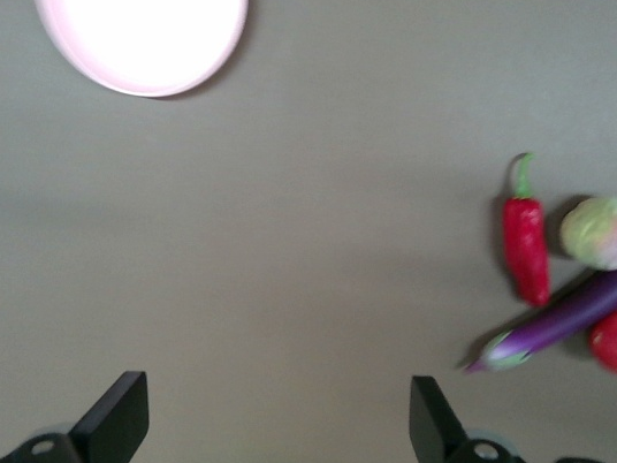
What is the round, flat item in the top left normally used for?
Serving or holding food
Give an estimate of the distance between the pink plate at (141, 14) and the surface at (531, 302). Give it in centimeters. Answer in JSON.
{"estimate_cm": 52.2}
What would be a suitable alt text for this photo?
A robot gripper faces a plain grey surface with a pale plate at the top left and colorful vegetables at the right.
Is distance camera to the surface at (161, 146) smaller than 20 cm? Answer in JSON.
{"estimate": false}
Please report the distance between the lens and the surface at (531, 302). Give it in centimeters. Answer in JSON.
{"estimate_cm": 50.9}
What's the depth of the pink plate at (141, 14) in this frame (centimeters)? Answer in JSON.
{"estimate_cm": 44.3}
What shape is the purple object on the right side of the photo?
It is long and slender, tapering to a point at its lower-left end.
